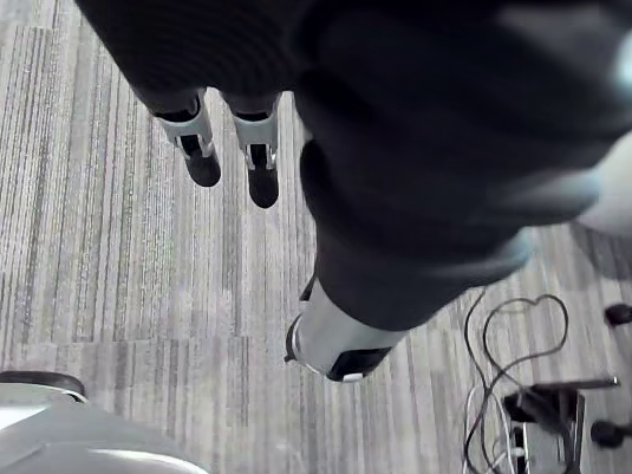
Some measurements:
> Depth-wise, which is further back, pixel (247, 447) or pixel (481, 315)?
pixel (481, 315)
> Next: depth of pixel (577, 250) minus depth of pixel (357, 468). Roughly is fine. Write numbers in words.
forty centimetres
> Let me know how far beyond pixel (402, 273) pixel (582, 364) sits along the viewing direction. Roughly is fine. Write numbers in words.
eighty-nine centimetres
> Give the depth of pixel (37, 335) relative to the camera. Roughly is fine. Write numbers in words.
forty-seven centimetres
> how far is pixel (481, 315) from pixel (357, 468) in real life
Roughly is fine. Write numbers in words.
forty-five centimetres
